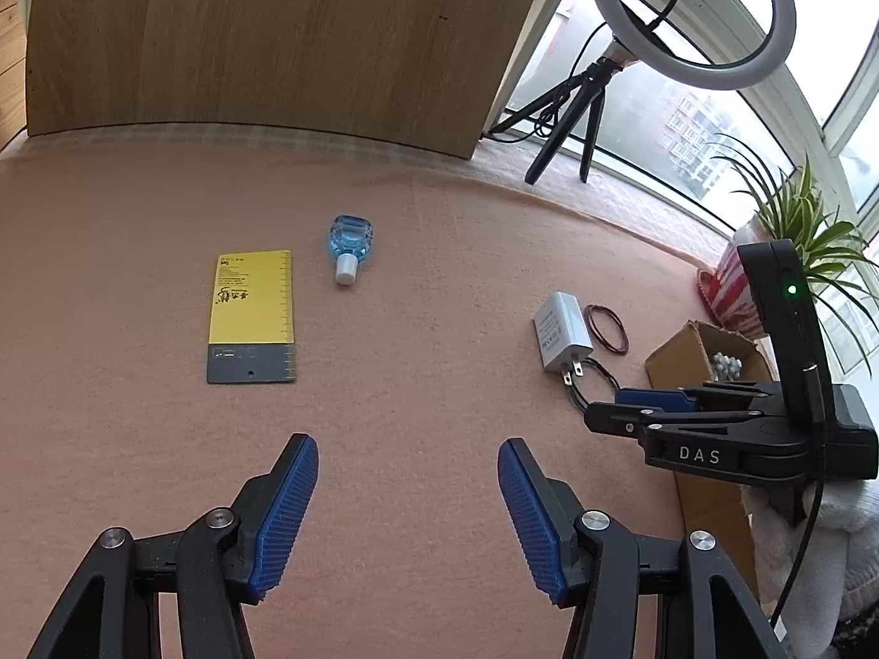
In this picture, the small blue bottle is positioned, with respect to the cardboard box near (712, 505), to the left.
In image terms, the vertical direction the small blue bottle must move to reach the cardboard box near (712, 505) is down.
